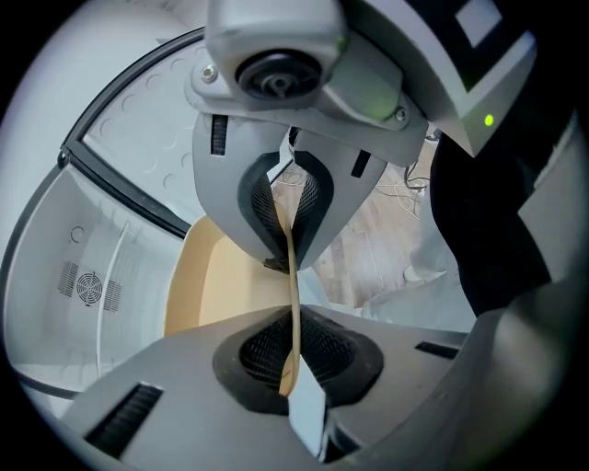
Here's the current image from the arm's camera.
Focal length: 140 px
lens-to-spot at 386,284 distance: 33 inches
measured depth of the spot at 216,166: 3 inches
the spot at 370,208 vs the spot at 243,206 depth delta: 41 inches
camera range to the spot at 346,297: 36 inches
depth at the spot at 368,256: 38 inches
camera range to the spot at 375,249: 38 inches
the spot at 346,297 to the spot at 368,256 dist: 14 inches
